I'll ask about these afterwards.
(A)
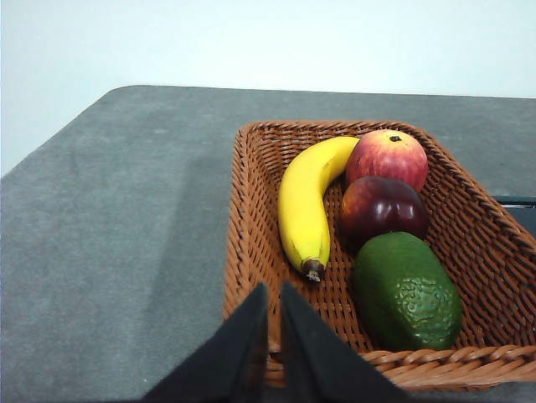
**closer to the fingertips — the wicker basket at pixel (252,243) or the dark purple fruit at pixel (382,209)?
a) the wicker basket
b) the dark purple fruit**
a

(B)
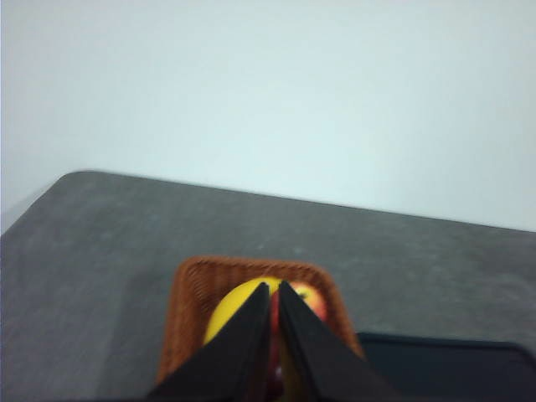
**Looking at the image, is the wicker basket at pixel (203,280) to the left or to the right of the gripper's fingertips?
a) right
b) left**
b

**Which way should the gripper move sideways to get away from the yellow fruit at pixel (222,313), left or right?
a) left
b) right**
b

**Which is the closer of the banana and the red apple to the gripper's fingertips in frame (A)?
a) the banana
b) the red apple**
a

